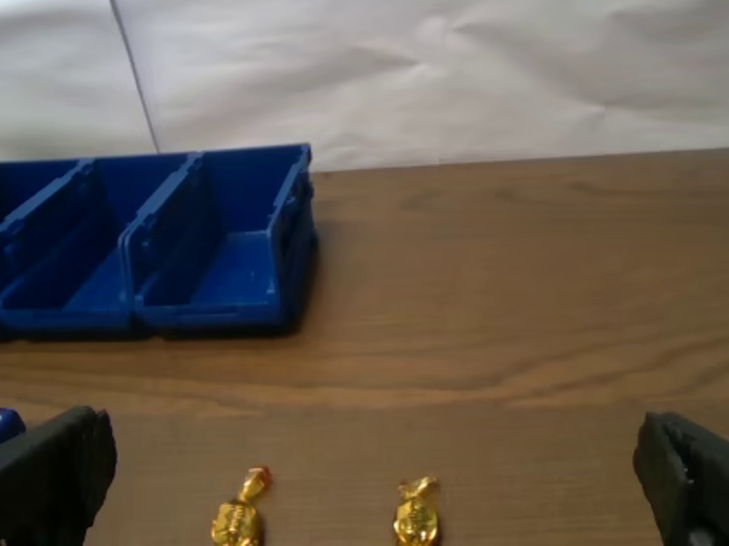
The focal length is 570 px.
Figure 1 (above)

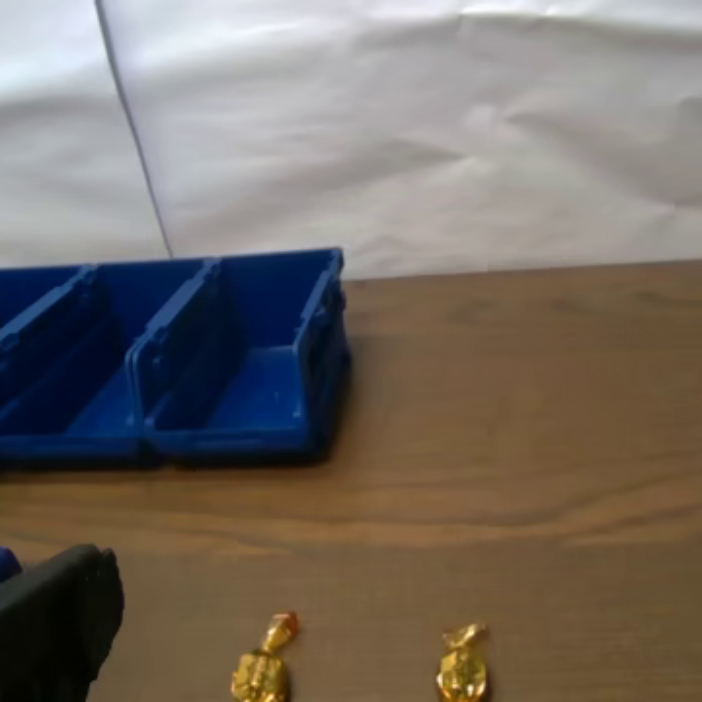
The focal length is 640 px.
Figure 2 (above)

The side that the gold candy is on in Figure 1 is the left.
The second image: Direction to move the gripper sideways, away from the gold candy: left.
